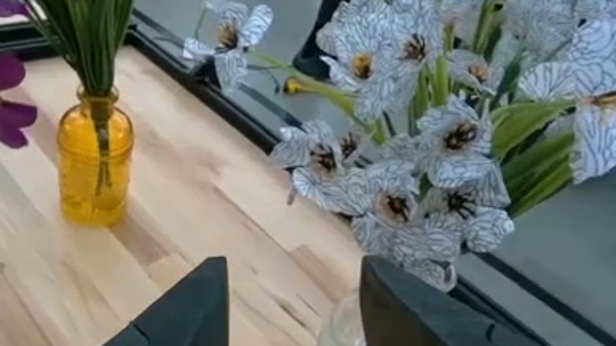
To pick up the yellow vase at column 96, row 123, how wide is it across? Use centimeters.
about 6.2 cm

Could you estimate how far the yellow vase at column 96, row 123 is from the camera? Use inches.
about 17.5 in

